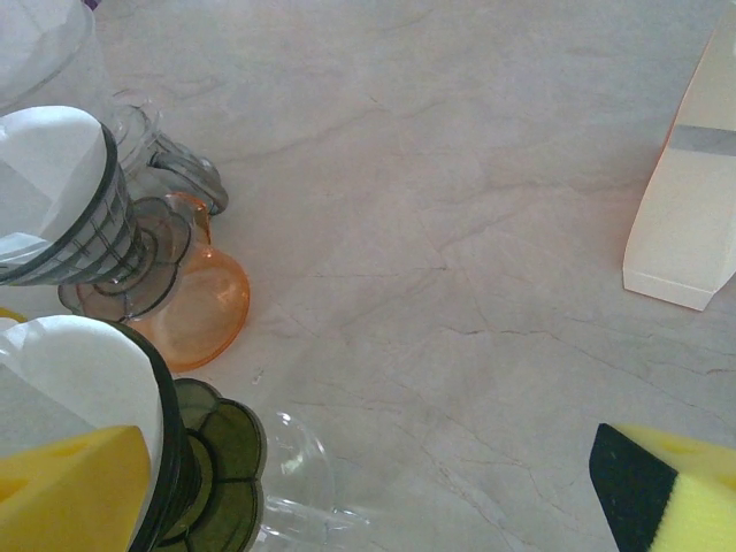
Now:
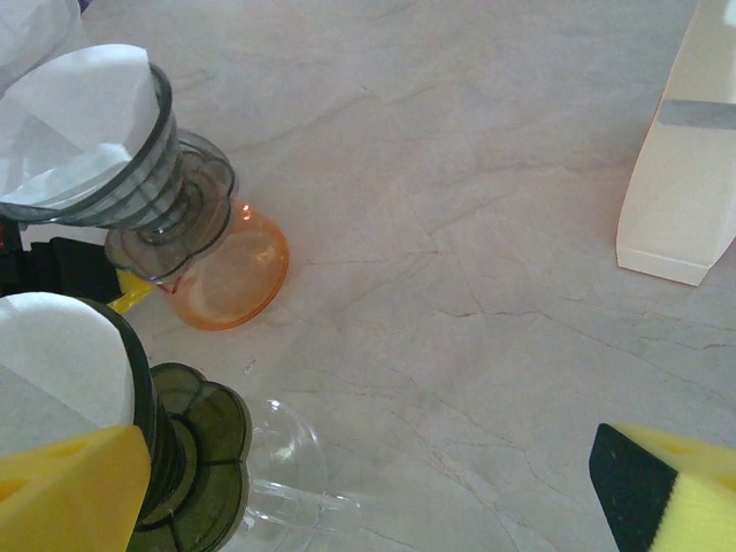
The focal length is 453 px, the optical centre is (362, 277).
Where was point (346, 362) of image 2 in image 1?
[354, 376]
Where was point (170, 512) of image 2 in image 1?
[186, 528]
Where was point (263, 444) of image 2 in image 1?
[274, 457]
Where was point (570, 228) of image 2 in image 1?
[578, 249]
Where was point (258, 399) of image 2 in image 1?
[268, 412]
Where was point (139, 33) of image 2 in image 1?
[148, 37]
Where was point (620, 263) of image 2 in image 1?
[626, 286]
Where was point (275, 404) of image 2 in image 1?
[286, 418]
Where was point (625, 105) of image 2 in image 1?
[633, 127]
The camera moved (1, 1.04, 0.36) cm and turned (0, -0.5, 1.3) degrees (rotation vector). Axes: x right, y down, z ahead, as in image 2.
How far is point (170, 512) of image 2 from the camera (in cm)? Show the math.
Match in image 1: (186, 528)
Lens distortion: small
Corrected for the turn = (186, 528) rotated by (0, 0.5, -1.3) degrees = (196, 531)
Parallax in x = 196 − 170 = 26 px
Pixels from centre = 196 − 362 = -166 px
Depth = (focal length × move right − pixels from centre × move ahead) ÷ parallax = (453 × 1 − (-166) × 0.36) ÷ 26 = (453 − (-59.76)) ÷ 26 = 512.76 ÷ 26 = 19.7 cm
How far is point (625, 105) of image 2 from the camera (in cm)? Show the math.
Match in image 1: (633, 127)
Lens distortion: small
Corrected for the turn = (633, 127) rotated by (0, 0.5, -1.3) degrees = (635, 120)
Parallax in y = 120 − 105 = 15 px
Pixels from centre = 120 − 277 = -157 px
Depth = (focal length × move down − pixels from centre × move ahead) ÷ parallax = (453 × 1.04 − (-157) × 0.36) ÷ 15 = (471.12 − (-56.52)) ÷ 15 = 527.64 ÷ 15 = 35.2 cm
